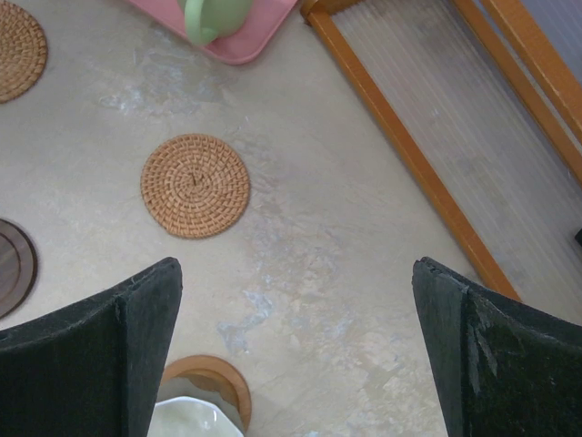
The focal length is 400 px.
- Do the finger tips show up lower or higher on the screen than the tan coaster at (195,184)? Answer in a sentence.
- The finger tips are lower in the image.
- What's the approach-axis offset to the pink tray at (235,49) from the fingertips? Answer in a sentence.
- Measured along the approach axis, the fingertips are short of the pink tray at (235,49) by 30.4 centimetres.
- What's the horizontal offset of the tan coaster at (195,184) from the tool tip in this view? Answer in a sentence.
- The left/right gap between the gripper fingers and the tan coaster at (195,184) measures 9.6 centimetres to the left.
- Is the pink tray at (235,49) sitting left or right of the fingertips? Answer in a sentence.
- The lateral correction needed for the pink tray at (235,49) is to the left.
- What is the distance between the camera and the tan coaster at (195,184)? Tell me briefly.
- The depth of the tan coaster at (195,184) is 36.7 centimetres.
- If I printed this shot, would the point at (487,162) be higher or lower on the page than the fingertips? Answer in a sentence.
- In the shot, the point at (487,162) appears higher than the fingertips.
